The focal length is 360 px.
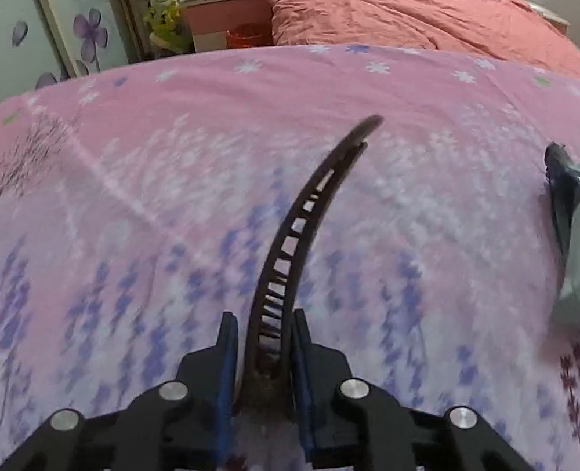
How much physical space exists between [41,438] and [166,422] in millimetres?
29

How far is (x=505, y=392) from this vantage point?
0.364ft

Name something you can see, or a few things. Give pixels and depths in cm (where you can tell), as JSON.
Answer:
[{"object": "curved brown hair clip", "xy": [307, 219]}, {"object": "pink flowered tablecloth", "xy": [64, 219], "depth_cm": 17.6}]

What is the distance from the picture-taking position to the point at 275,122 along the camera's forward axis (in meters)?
0.220

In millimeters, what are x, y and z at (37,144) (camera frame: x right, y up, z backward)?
(-204, 76, -231)

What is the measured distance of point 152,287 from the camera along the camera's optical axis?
5.81 inches

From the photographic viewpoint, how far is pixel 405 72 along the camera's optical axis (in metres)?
0.263

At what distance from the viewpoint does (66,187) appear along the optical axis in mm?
194

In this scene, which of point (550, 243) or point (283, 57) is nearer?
point (550, 243)

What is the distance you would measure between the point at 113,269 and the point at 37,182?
0.115 m

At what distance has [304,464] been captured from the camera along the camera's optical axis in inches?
4.03

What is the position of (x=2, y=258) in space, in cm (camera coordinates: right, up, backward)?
(-16.9, -1.3, -16.0)

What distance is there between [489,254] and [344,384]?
0.113 m

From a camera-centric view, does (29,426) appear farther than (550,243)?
No

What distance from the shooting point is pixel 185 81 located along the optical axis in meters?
0.267

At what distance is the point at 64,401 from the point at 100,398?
18 mm

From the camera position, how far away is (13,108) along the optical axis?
0.957 ft
